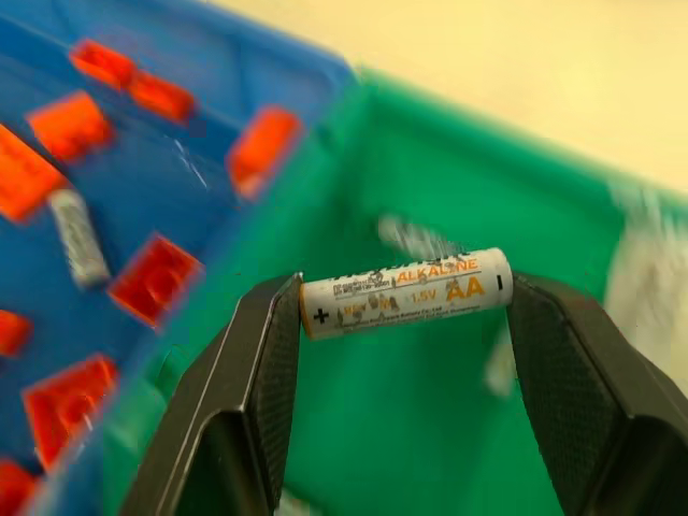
### From the camera's point of view, is point (590, 310) or point (239, 79) farther away?
Point (239, 79)

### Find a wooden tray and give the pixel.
No wooden tray in view, so I can't say.

### Give me the range from the camera to point (72, 208).
About 19.3 centimeters

